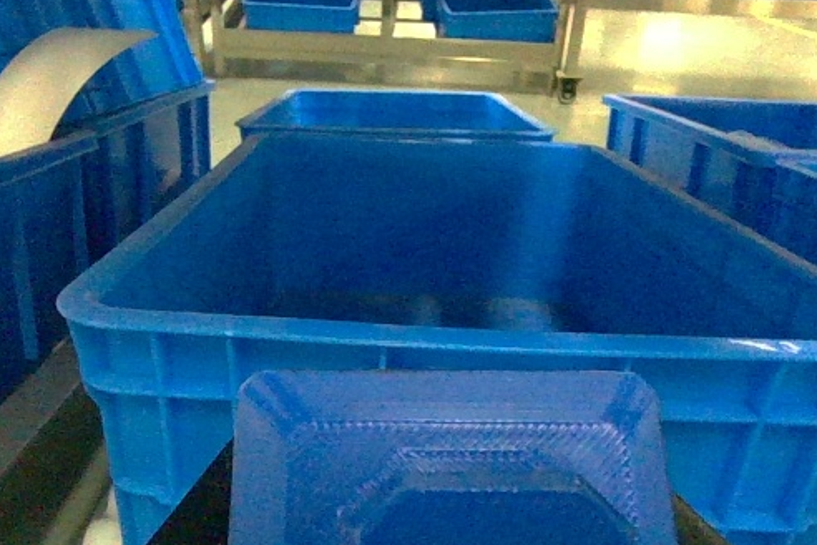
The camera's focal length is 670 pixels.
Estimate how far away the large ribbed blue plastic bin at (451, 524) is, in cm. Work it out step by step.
True span ≈ 4.3 cm
Endpoints: (229, 524), (673, 524)
Apparent span = 673 − 229 = 444 px
Depth = focal length × true span / apparent span = 670 × 4.3 / 444 = 6.5 cm
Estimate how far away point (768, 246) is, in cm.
33.3
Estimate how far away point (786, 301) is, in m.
0.314
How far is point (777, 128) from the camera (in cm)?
103.0
